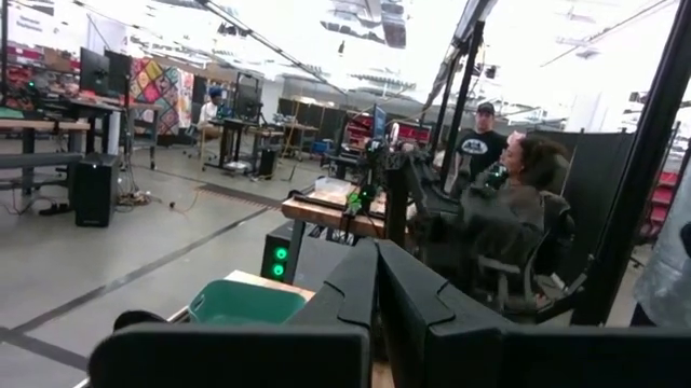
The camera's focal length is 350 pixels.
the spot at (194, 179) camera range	205.6 in
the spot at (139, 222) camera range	133.8 in
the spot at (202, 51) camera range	213.4 in
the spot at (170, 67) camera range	214.9 in
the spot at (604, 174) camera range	123.3 in
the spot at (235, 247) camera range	127.6 in
